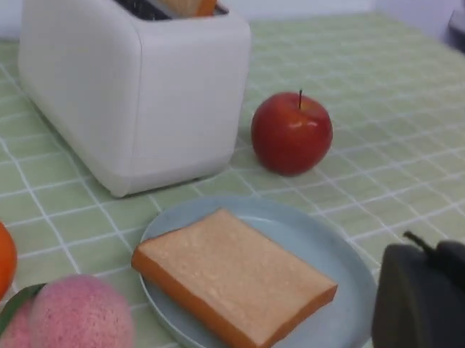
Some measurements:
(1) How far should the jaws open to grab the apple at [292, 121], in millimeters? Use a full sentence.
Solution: Measured across, the apple at [292, 121] comes to 78 millimeters.
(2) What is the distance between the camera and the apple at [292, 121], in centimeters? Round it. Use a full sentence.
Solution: Along the camera's viewing axis, the apple at [292, 121] is 61 centimeters out.
